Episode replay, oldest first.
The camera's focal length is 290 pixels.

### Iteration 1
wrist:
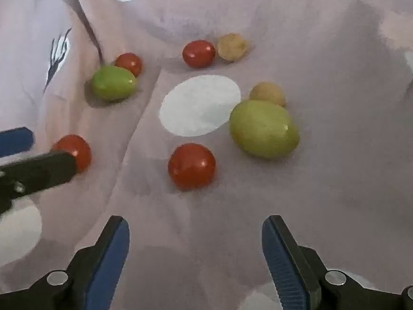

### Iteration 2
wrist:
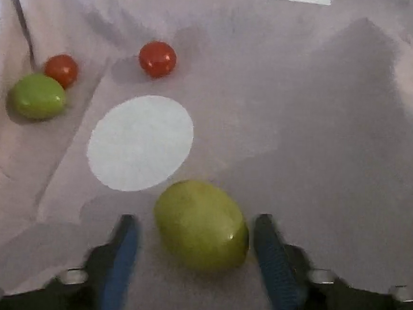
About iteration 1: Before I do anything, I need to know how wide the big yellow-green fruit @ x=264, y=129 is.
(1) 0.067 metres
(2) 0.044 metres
(2) 0.044 metres
